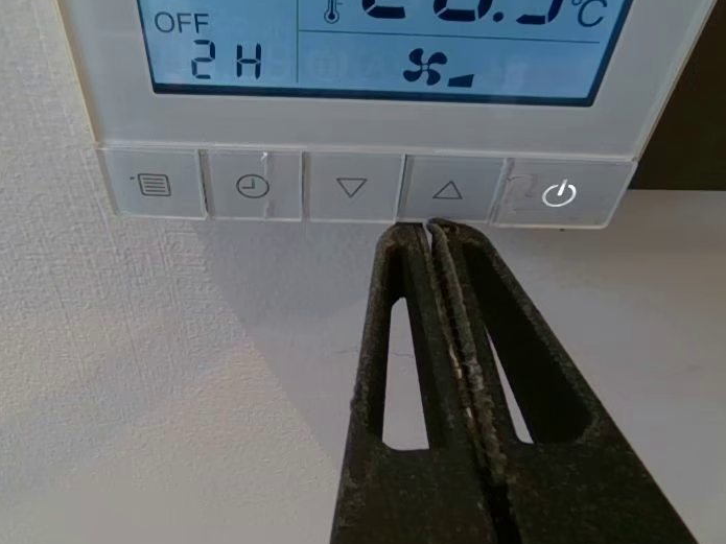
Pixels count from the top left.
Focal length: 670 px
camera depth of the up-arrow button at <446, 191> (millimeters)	112
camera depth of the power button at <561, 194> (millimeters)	114
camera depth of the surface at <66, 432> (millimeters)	191
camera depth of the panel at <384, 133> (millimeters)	102
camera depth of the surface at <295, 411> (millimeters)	189
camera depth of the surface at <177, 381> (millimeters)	177
